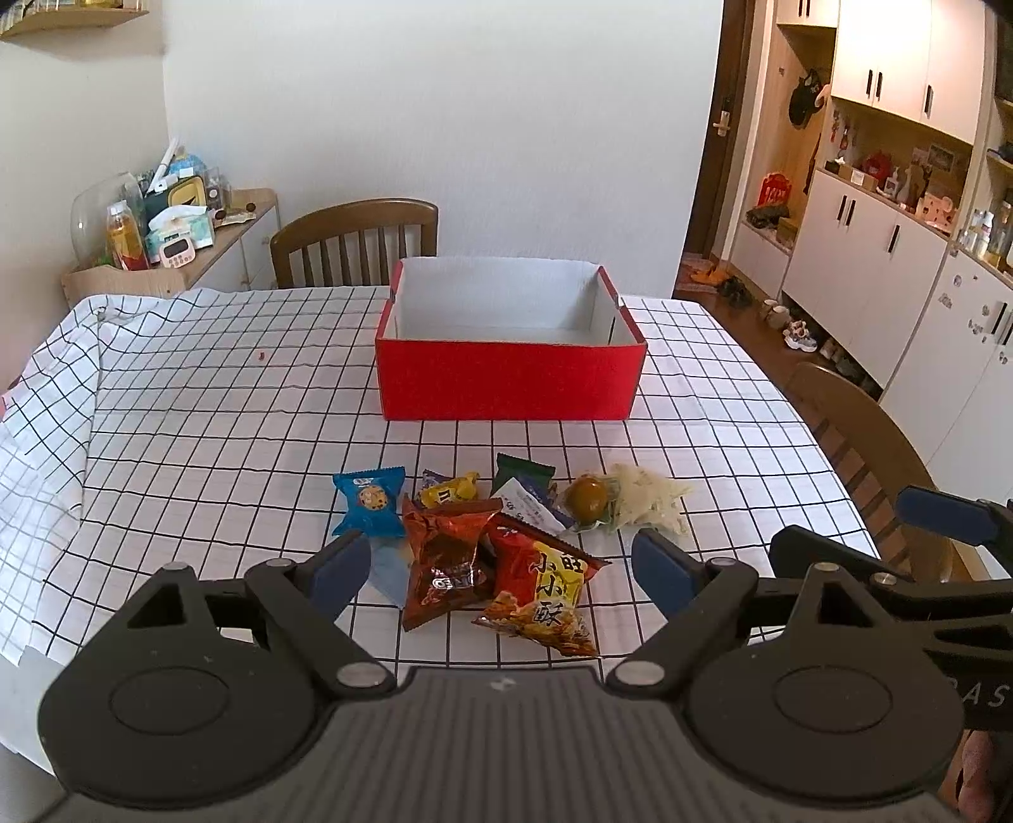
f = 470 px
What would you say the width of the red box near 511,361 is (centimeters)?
approximately 28.1cm

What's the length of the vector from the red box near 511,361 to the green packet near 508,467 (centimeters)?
approximately 11.1cm

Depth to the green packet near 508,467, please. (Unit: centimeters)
approximately 42.5cm

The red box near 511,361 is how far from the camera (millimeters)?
approximately 471mm

